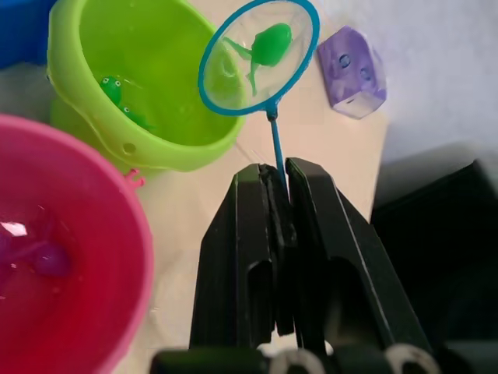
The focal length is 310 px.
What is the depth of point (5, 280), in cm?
15.0
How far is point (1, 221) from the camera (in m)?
0.15
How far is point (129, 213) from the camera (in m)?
0.13
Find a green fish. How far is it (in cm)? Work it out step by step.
Position in the image: (110, 85)
Edges: (103, 78), (120, 96)
Apparent span = √((120 − 103)² + (96 − 78)²) = 25 px
Real span ≈ 1.5 cm
Distance = focal length × real span ÷ apparent span = 310 × 1.5 ÷ 25 = 18.6 cm
